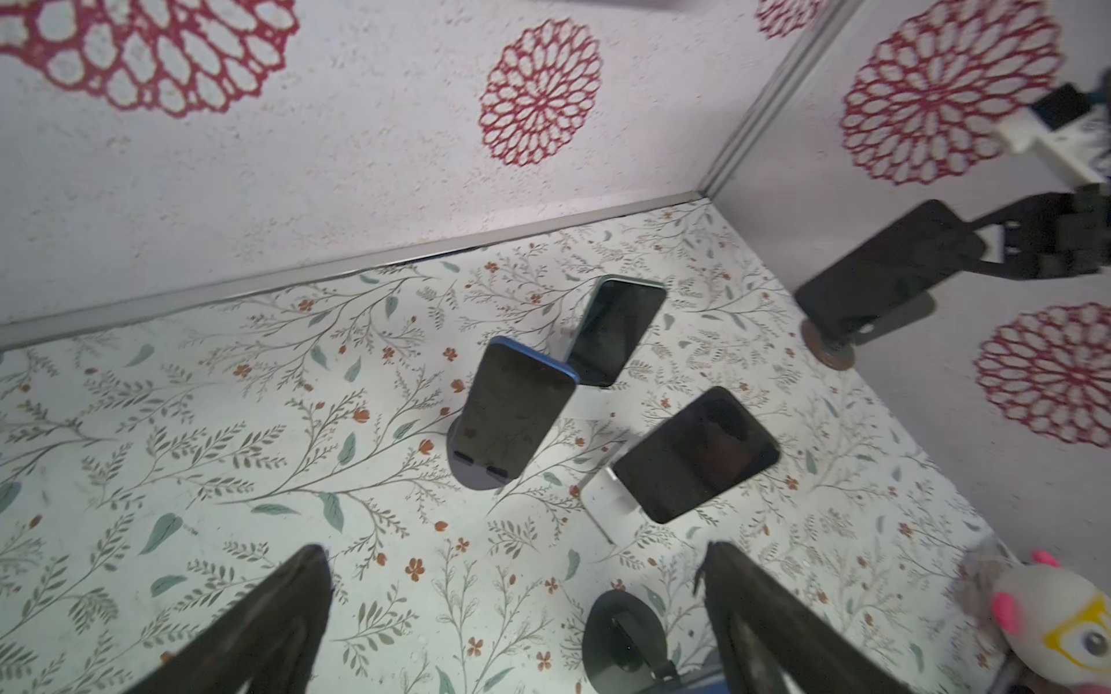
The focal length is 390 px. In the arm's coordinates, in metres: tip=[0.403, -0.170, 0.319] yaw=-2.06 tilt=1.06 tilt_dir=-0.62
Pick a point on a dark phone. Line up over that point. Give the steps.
Dark phone: pixel (522, 388)
Spot straight below the gripper: (440, 605)
Offset right in the picture ≈ 0.038 m
Offset up in the picture ≈ 0.125 m
Picture right, in the arm's axes = (cos(yaw), sin(yaw)) = (cos(-2.06), sin(-2.06)) = (-0.470, -0.883)
Picture up, in the arm's axes = (-sin(yaw), cos(yaw)) = (0.883, -0.470)
Move = offset right × picture right + offset up × picture up = 0.038 × (-0.470, -0.883) + 0.125 × (0.883, -0.470) = (0.093, -0.092) m
Target = tip + move = (0.403, -0.170) + (0.093, -0.092) = (0.496, -0.262) m
Distance to move = √(0.093² + (-0.092)²) = 0.131 m
Lined up before the move (within 0.02 m)? 0.131 ≥ 0.02, so no
